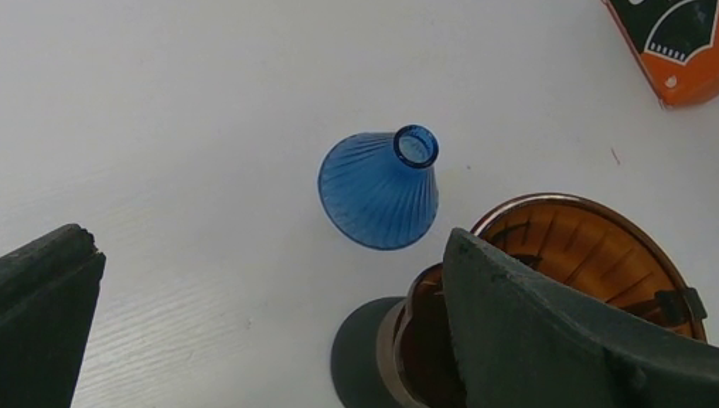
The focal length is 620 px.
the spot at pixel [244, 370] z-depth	40.4 centimeters
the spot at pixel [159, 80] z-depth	45.4 centimeters
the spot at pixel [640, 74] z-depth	59.7 centimeters
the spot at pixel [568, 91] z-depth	56.5 centimeters
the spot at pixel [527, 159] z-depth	52.7 centimeters
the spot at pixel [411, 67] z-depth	52.6 centimeters
